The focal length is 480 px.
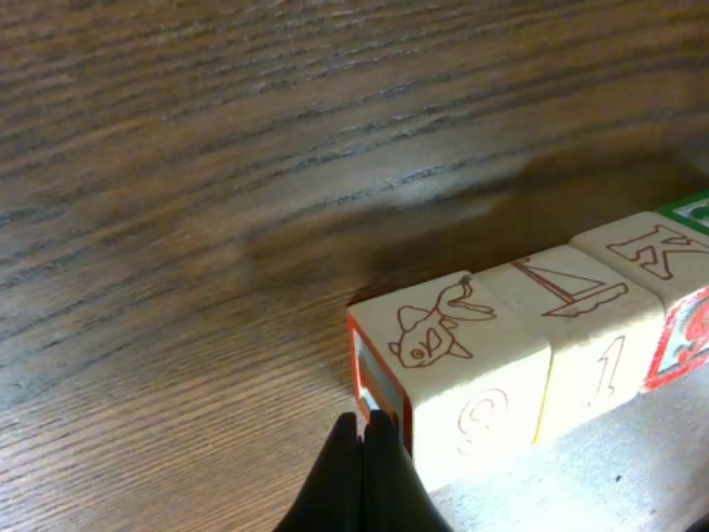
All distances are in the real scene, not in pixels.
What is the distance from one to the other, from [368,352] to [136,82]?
0.062 m

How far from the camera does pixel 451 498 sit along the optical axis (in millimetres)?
164

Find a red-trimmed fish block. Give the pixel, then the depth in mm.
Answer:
(457, 368), 86 mm

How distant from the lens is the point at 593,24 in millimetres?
95

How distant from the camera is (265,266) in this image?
92 millimetres

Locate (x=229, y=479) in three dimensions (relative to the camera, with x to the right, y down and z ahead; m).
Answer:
(-0.030, 0.051, 0.115)

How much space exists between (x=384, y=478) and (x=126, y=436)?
59 millimetres

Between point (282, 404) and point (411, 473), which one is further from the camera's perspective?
point (282, 404)

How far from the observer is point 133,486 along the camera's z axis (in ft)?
0.344

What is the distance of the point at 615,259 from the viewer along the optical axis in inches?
4.41

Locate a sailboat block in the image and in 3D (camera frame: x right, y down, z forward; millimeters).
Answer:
(564, 318), at (43, 11, 97)

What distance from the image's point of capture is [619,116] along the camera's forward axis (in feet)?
0.359

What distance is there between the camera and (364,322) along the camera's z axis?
0.098 meters

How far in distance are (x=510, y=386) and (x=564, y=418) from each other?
24 millimetres

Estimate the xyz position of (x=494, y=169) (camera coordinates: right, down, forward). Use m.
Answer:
(0.030, -0.021, 0.102)

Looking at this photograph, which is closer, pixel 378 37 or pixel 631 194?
pixel 378 37

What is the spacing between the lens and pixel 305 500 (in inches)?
2.51

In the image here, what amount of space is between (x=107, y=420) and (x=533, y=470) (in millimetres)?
152

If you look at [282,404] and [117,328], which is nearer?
[117,328]
